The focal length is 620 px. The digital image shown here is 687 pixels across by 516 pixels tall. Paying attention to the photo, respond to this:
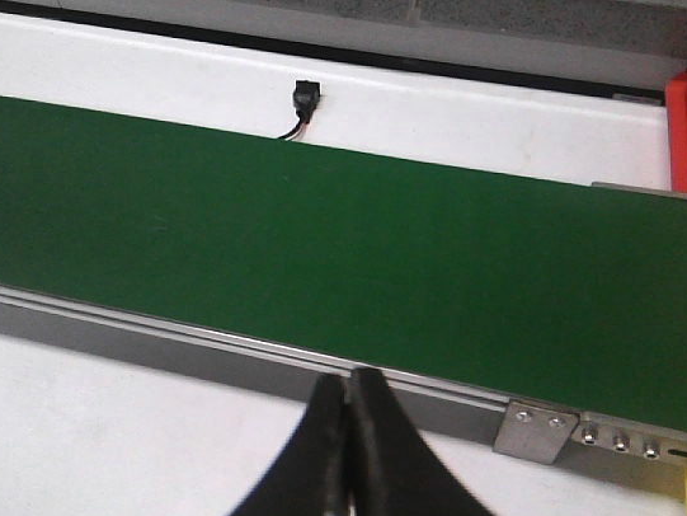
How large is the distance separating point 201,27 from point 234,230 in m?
0.310

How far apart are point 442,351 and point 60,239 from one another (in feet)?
0.776

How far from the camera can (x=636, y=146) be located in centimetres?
49.9

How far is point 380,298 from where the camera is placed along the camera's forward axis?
1.137 ft

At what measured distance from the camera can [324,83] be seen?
55.9 cm

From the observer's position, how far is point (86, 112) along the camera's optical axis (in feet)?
1.460

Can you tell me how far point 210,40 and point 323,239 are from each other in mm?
328

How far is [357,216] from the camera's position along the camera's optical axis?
380 millimetres

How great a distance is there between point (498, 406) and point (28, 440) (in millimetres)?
276

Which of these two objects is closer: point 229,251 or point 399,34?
point 229,251

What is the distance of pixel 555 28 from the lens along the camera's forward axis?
1.596 feet

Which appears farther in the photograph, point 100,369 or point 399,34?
point 399,34

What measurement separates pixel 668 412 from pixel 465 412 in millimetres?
96

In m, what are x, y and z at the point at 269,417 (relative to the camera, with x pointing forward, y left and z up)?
(0.383, 0.045, -0.097)

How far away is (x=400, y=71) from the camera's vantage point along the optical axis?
0.565 m

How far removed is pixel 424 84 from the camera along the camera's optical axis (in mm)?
552

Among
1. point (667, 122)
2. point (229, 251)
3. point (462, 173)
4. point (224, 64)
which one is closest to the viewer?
point (229, 251)

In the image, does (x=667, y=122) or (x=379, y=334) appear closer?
(x=379, y=334)

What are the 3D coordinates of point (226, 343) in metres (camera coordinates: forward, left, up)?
(0.345, 0.064, -0.047)

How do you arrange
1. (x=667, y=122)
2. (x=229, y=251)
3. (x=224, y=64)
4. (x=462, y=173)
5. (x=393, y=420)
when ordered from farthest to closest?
(x=224, y=64), (x=667, y=122), (x=462, y=173), (x=229, y=251), (x=393, y=420)

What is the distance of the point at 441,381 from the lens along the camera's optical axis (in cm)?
31.8

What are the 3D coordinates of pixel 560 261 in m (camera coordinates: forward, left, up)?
(0.355, -0.123, -0.002)

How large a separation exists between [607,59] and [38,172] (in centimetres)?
43.8
